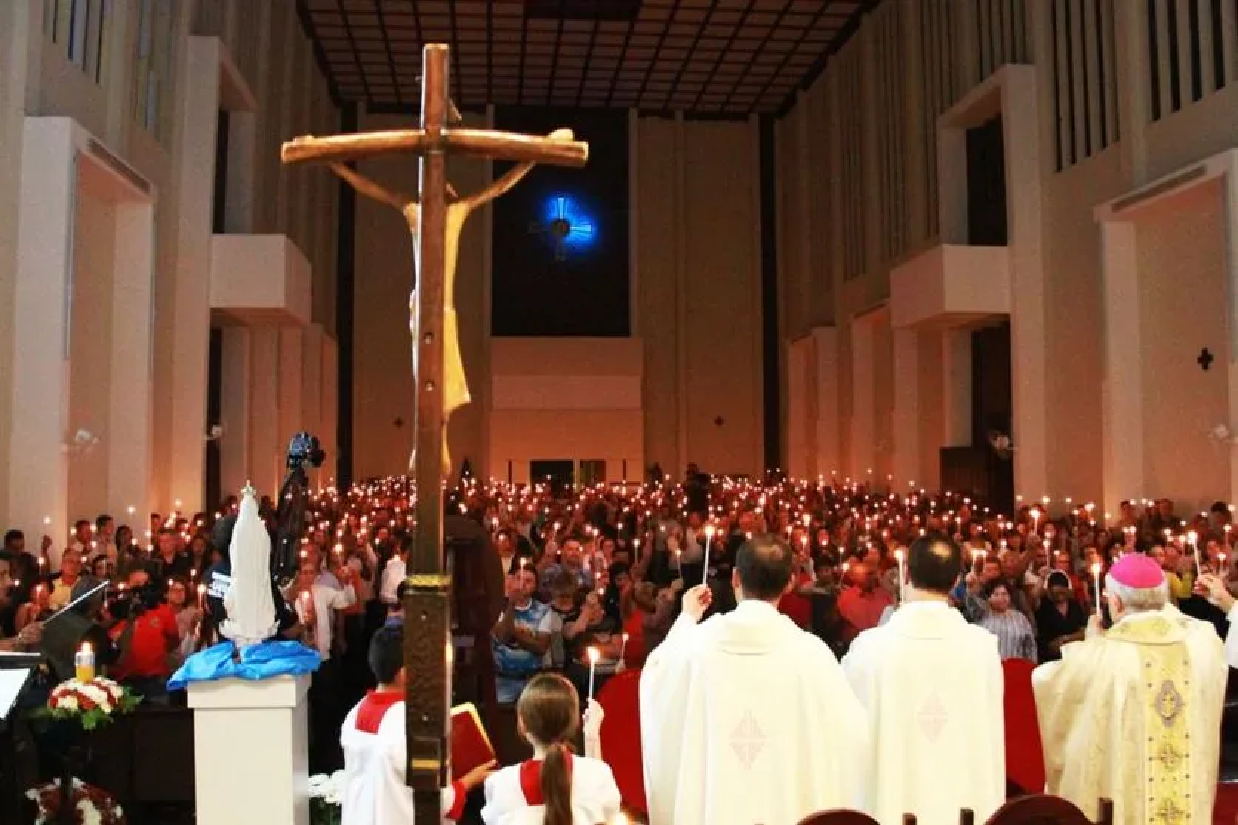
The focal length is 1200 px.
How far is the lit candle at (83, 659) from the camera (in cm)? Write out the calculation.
Edges: (84, 641), (85, 682)
True size ≈ 21.1 cm
Apparent size = √((85 − 84)² + (682 − 641)²) = 41 px
Depth = focal length × true size / apparent size = 1200 × 21.1 / 41 = 617.6 cm
